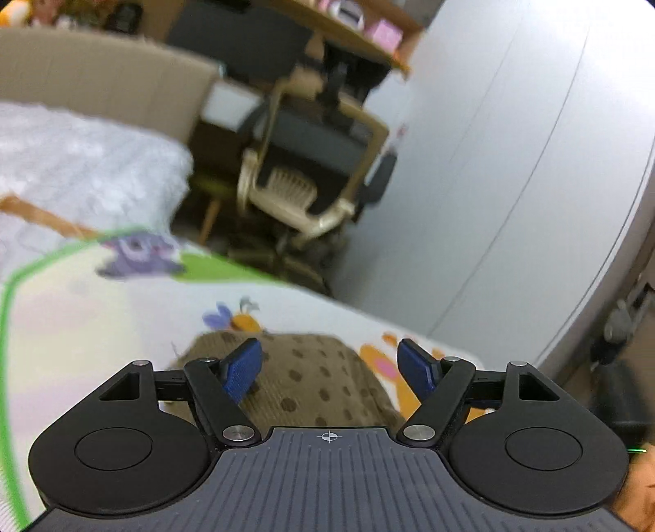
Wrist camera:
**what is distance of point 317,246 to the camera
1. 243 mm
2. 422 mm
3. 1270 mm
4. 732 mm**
3.

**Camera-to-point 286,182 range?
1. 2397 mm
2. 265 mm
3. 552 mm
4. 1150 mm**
4.

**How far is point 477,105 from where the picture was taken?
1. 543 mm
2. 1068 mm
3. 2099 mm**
2.

